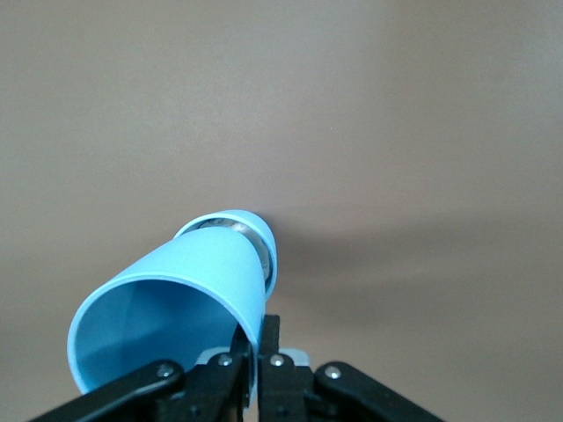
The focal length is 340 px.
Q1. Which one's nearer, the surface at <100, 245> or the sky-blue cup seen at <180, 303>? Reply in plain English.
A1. The surface at <100, 245> and the sky-blue cup seen at <180, 303> differ in depth, and the closer of them is the sky-blue cup seen at <180, 303>.

